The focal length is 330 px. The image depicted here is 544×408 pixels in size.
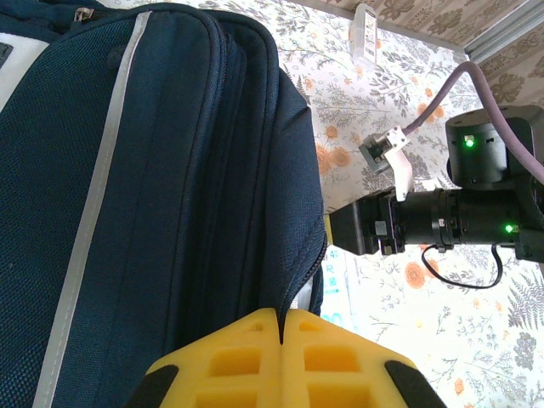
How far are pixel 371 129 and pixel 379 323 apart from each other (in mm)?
289

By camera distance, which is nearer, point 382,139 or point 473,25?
point 382,139

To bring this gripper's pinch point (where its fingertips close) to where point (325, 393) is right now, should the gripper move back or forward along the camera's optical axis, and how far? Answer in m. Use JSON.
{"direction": "back", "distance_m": 0.034}

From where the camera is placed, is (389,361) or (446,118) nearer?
(389,361)

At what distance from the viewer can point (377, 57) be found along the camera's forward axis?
23.01 inches

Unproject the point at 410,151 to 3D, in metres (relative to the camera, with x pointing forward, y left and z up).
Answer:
(0.552, -0.226, 0.088)

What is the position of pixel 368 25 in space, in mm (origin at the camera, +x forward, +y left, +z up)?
(564, -161, 307)

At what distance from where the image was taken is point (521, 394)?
51.1cm

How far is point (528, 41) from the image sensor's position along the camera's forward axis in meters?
0.700

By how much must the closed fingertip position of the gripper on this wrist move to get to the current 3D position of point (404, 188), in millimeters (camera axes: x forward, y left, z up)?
(253, -134, 51)

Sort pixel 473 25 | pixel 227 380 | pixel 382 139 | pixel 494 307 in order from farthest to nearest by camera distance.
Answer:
1. pixel 473 25
2. pixel 494 307
3. pixel 382 139
4. pixel 227 380

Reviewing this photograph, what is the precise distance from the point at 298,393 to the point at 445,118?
686 millimetres

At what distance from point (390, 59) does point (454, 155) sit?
38.4 centimetres

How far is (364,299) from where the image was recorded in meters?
0.427

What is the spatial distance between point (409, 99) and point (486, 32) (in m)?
0.339

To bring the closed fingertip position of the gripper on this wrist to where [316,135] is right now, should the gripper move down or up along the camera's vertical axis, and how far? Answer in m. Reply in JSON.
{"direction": "up", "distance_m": 0.131}

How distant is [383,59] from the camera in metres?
0.591

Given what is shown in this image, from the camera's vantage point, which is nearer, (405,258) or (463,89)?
(405,258)

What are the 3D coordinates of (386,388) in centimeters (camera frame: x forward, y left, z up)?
(5.7, -1.9, -3.2)

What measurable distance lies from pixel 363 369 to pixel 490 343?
1.913 ft

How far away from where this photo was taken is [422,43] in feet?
2.185

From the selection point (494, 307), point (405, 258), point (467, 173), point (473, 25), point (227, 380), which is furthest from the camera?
point (473, 25)

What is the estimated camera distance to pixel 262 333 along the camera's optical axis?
0.076 metres

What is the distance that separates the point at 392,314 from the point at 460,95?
1.619ft

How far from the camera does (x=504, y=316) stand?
54.6 centimetres

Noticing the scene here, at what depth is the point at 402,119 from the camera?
0.567 metres

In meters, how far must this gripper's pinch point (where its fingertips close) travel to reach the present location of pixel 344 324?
0.340
